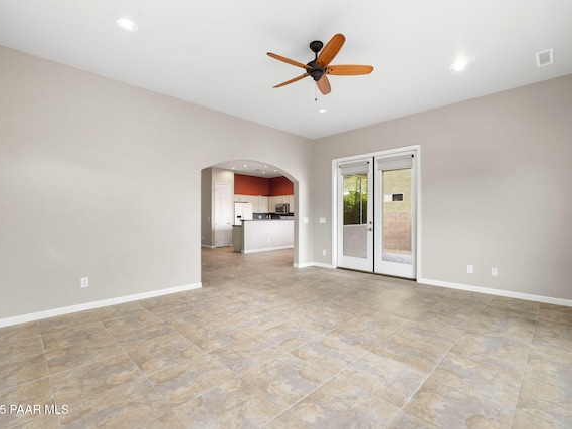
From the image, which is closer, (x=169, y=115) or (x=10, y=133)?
(x=10, y=133)

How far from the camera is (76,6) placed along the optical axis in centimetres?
252

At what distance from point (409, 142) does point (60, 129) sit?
543 cm

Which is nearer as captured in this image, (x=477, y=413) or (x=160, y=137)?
(x=477, y=413)

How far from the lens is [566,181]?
3.59 meters

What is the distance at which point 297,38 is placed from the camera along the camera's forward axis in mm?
2902

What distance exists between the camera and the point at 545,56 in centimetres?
316

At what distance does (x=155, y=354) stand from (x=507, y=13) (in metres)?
4.52

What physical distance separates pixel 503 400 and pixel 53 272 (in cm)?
464

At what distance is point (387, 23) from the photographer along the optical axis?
8.75 ft

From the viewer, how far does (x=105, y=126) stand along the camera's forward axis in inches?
148

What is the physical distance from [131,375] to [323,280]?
3.63 m

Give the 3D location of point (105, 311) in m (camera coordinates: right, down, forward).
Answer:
(-2.33, 1.26, 3.50)

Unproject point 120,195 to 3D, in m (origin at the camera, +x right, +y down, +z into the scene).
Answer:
(-2.36, -0.27, 3.87)

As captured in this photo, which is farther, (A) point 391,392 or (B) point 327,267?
(B) point 327,267

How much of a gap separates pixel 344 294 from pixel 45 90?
4.86 metres

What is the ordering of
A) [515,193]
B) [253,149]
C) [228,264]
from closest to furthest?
[515,193] → [253,149] → [228,264]

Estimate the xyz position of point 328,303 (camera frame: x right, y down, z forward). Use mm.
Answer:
(604, 1275, 3811)

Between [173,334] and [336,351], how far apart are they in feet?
5.53

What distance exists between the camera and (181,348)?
2529mm

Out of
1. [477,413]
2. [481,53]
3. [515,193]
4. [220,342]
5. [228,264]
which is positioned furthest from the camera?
[228,264]

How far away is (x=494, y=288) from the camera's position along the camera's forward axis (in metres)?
4.14

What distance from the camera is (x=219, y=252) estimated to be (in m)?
9.15
